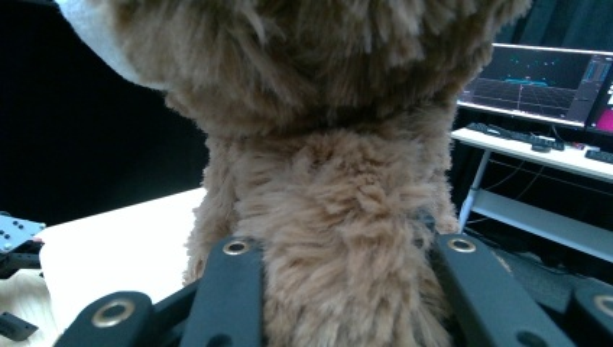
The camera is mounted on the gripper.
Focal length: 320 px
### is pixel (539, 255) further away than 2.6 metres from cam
nope

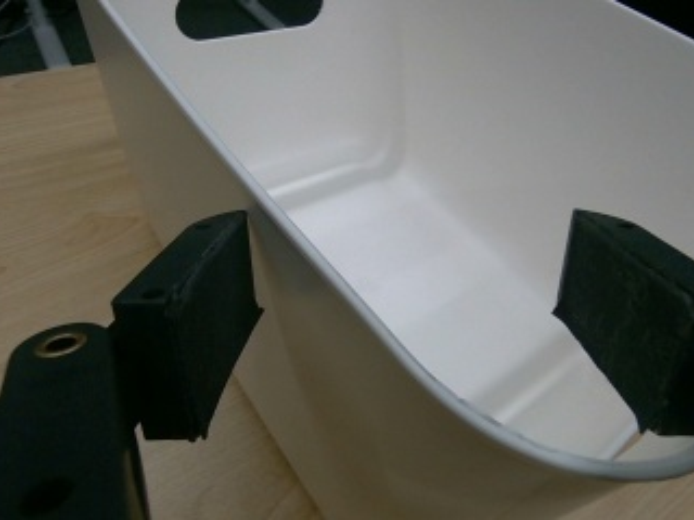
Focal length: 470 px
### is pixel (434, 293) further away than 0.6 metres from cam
nope

